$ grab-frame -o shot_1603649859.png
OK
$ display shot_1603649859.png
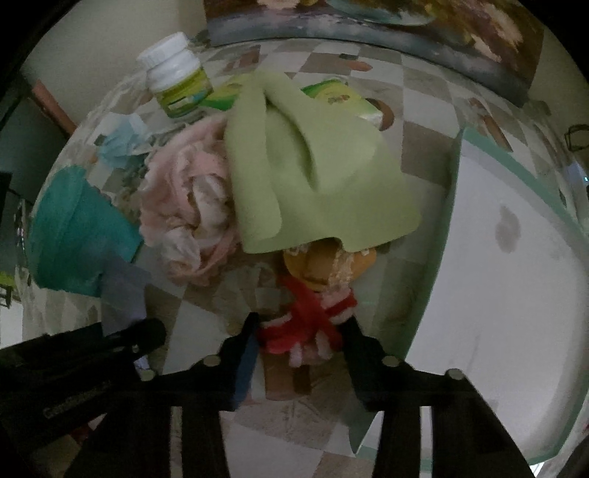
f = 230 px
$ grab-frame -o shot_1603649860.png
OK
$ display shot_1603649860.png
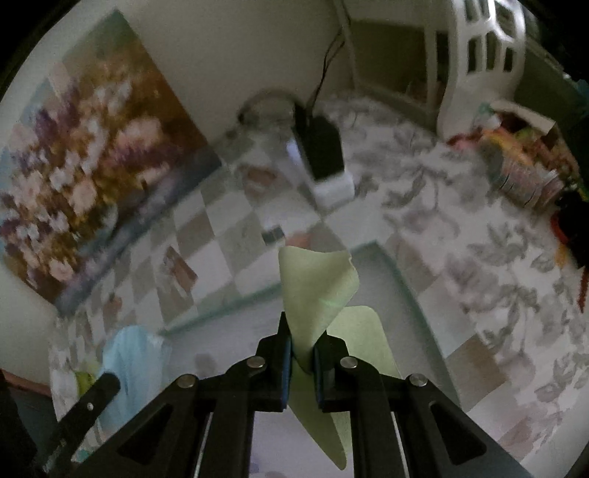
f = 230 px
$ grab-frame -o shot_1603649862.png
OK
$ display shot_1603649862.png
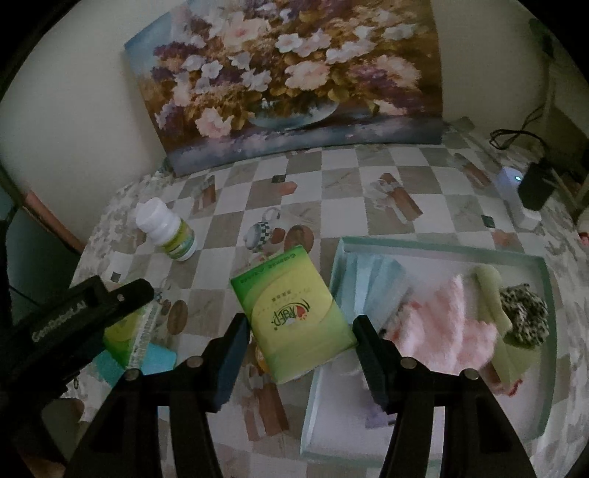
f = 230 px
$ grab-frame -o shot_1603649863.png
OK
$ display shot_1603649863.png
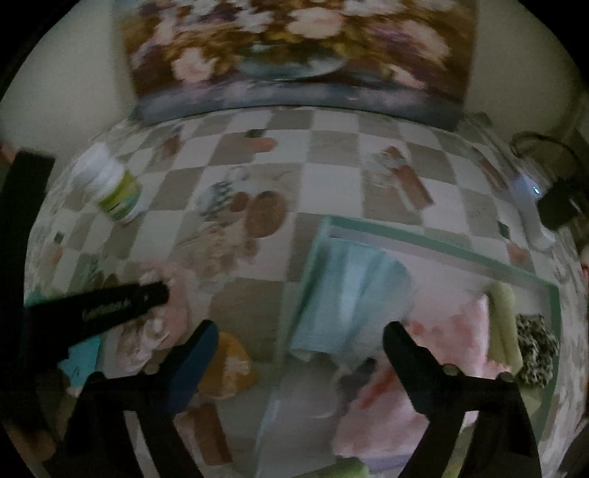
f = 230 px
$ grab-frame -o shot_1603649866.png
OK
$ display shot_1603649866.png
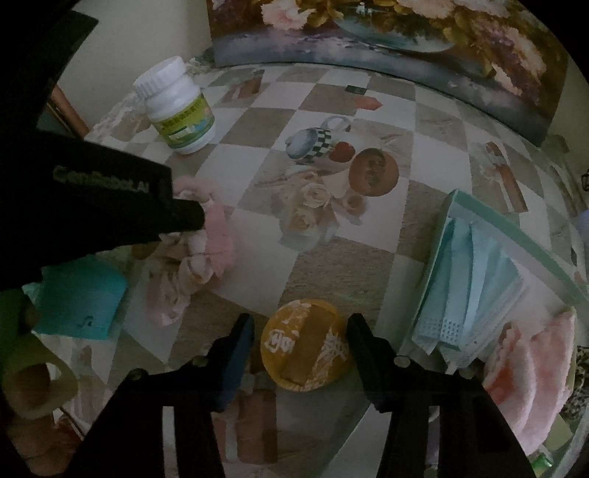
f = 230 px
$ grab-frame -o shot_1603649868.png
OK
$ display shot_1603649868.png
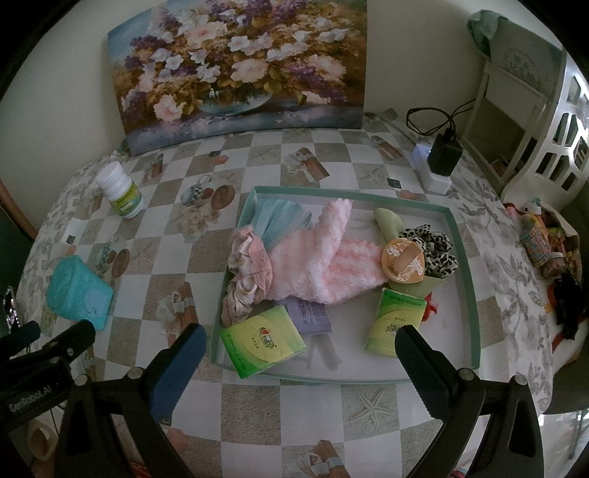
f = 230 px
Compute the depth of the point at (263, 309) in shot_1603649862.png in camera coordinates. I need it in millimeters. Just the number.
111
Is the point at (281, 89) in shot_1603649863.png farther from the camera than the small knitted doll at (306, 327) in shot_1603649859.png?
yes
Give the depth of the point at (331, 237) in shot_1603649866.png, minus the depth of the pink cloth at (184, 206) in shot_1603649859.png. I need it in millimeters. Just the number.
47
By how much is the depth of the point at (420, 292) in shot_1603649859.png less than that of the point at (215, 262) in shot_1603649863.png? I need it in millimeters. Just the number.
76
